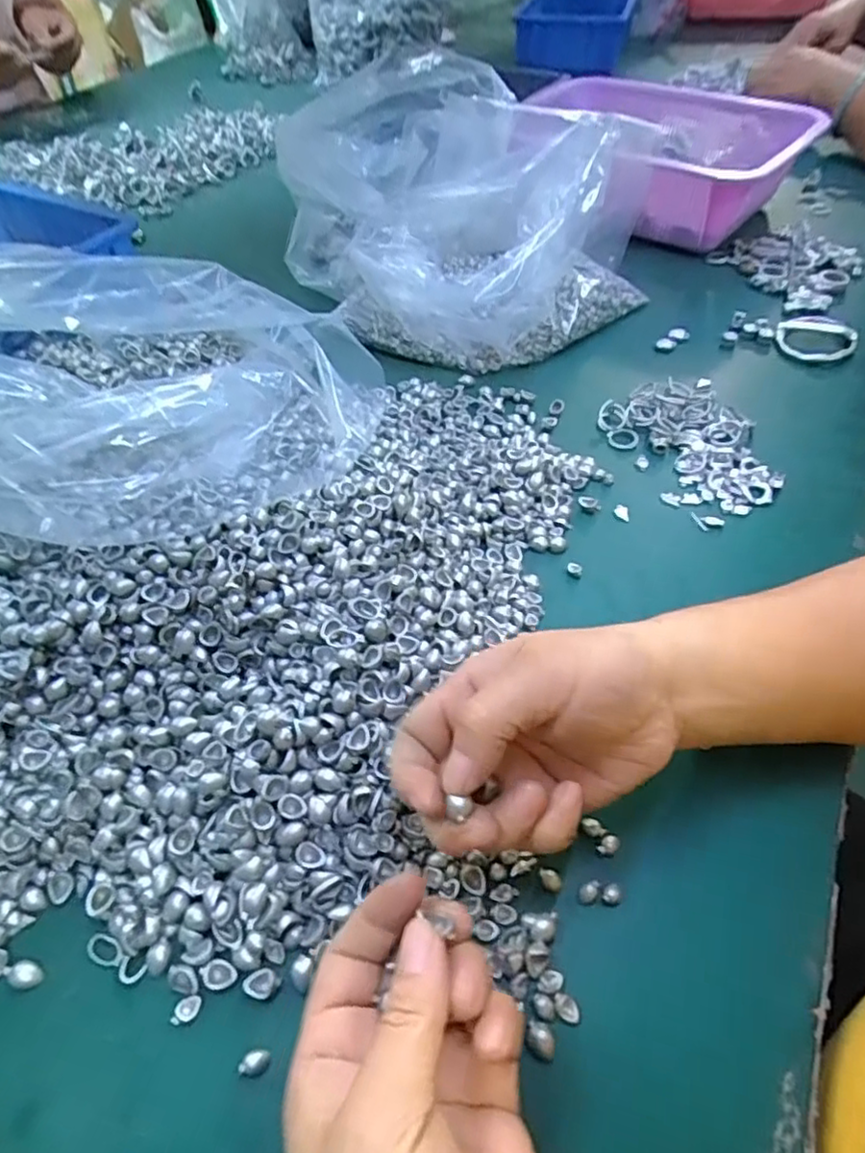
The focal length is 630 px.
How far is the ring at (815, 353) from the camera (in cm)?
51.9
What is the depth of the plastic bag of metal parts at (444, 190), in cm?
58.7
